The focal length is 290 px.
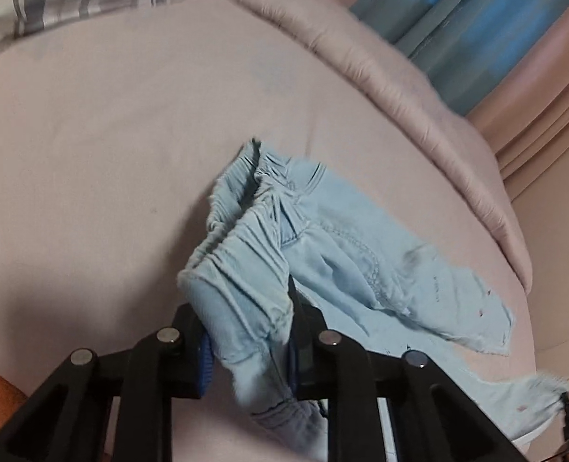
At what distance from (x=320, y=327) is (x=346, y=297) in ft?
0.473

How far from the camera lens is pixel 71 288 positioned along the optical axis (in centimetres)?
12.8

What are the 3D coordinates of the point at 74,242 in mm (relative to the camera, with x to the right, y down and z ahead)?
(-124, 9, 141)

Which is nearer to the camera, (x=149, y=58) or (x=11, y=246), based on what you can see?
(x=11, y=246)

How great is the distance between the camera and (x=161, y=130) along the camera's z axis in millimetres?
224

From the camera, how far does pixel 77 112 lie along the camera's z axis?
18.0 cm

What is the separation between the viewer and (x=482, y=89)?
1.098 m

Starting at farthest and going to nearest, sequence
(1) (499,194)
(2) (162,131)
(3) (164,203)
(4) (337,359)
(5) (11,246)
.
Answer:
(1) (499,194)
(2) (162,131)
(3) (164,203)
(5) (11,246)
(4) (337,359)

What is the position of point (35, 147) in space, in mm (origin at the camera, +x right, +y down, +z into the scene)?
(-177, -58, 145)

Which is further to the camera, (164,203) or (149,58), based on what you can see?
(149,58)

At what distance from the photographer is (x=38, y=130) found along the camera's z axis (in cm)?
15.1

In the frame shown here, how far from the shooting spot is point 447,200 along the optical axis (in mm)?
612

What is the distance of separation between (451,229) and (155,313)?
1.870ft

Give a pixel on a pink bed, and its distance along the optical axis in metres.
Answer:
(101, 145), 0.182 metres

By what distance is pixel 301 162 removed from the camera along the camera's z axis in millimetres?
283

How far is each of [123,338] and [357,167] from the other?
36.2cm

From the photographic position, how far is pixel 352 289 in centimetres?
22.4

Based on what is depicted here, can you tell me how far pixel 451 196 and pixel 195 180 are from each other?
663 mm

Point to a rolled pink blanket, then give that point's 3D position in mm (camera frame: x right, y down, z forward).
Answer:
(369, 56), at (222, -422, 603)
